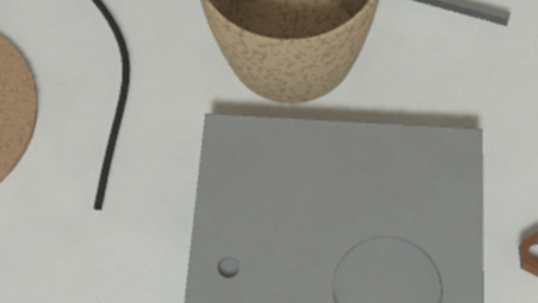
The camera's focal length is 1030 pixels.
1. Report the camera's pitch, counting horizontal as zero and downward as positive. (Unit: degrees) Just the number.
67
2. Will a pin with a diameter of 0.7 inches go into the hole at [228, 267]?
no
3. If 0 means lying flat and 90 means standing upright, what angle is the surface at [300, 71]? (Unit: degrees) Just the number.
85
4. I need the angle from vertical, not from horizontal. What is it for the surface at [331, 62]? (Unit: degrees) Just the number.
6
